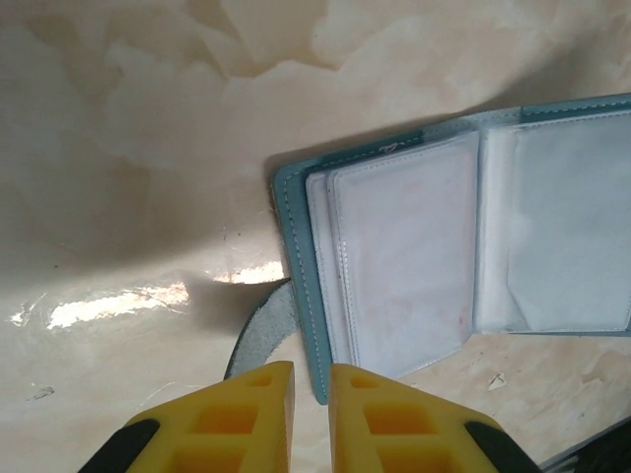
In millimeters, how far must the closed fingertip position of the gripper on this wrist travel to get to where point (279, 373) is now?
15

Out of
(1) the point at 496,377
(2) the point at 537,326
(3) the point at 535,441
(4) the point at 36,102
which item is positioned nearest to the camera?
(4) the point at 36,102

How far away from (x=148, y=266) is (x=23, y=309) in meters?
0.035

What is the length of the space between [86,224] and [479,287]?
14.9 centimetres

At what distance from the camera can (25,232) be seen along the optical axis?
10.1cm

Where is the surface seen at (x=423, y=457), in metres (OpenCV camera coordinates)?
(0.017, 0.033, 0.058)

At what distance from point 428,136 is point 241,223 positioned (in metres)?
0.073

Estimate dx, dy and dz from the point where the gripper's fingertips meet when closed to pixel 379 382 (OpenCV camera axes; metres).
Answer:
(0.013, -0.005, -0.015)

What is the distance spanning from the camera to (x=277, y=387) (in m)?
0.076

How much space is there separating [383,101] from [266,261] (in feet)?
0.220

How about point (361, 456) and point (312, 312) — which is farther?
point (312, 312)

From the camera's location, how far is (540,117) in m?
0.139

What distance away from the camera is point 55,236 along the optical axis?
0.343 ft

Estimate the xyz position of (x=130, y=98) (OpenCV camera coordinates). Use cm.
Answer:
(-4.7, -3.7, 10.1)

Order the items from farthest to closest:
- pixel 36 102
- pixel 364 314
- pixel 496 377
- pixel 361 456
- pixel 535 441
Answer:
pixel 535 441
pixel 496 377
pixel 364 314
pixel 36 102
pixel 361 456

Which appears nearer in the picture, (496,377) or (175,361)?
(175,361)

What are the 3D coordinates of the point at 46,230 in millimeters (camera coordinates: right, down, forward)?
(-70, -3, 103)

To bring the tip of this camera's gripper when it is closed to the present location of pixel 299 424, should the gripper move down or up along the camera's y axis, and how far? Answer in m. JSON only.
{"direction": "down", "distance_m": 0.045}

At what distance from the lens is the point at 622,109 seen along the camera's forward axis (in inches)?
5.21

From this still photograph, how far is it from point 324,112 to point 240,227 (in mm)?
45

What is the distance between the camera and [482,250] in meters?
0.159

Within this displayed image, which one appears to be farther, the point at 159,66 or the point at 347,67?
the point at 347,67

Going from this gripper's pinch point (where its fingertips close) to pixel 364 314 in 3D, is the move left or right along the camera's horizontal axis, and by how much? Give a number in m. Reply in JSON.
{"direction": "right", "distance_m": 0.020}

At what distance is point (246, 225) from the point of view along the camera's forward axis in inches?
4.96

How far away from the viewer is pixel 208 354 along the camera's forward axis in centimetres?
13.7

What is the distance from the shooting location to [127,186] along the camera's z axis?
10.8 centimetres

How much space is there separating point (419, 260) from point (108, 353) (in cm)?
11.1
